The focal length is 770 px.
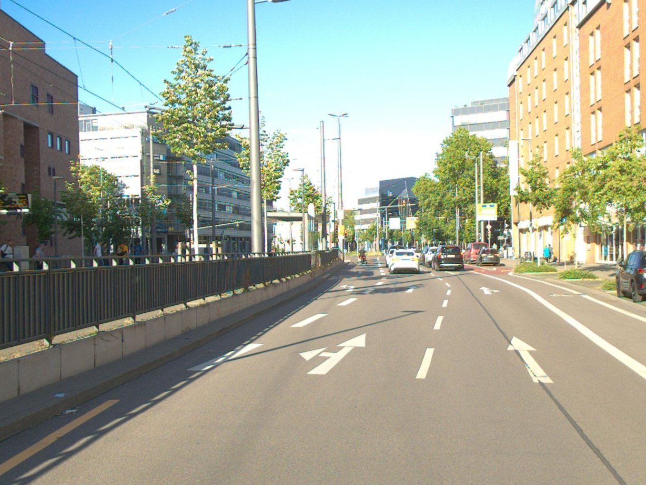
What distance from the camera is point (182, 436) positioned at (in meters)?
6.86

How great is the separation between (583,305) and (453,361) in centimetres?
1298

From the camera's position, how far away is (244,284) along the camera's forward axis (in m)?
19.8

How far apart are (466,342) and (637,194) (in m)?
18.3

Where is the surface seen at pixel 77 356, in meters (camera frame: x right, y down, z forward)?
(-2.88, 1.27, 9.16)

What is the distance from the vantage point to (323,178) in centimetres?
5364

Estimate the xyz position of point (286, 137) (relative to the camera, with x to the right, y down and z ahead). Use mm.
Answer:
(-1465, -3999, 30793)

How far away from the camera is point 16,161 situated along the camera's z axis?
227 feet

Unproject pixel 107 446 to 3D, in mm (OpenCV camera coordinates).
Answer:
(-1821, 1640, 6570)

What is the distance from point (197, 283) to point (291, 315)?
14.3 feet

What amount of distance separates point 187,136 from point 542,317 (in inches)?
376

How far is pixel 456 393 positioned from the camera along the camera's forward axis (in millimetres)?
8998

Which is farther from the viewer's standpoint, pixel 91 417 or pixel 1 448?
pixel 91 417

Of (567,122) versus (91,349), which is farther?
(567,122)

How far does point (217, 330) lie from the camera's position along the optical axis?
48.5 feet

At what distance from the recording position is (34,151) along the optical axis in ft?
245

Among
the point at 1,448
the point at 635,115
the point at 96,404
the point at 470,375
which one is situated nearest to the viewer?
the point at 1,448

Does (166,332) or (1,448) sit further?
(166,332)

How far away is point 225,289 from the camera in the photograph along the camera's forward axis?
57.8 ft

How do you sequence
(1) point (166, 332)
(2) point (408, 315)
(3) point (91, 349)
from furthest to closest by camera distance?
(2) point (408, 315) > (1) point (166, 332) > (3) point (91, 349)

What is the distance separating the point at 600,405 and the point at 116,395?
17.6 ft

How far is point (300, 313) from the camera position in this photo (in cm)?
1995

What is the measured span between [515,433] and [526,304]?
16945 mm
